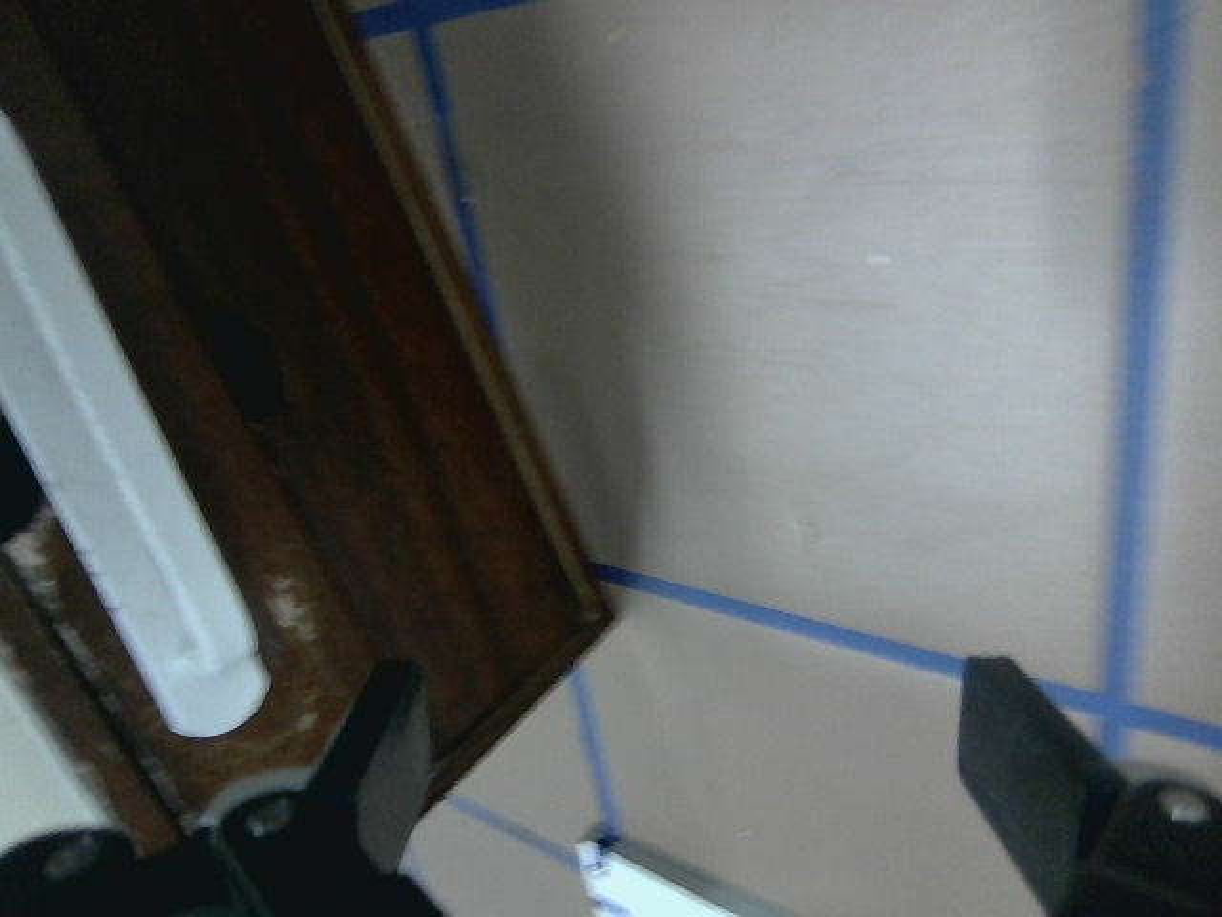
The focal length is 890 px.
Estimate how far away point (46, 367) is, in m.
0.228
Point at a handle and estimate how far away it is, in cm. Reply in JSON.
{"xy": [113, 518], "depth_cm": 24.1}
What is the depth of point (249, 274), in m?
0.297
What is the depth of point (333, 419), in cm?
31.5
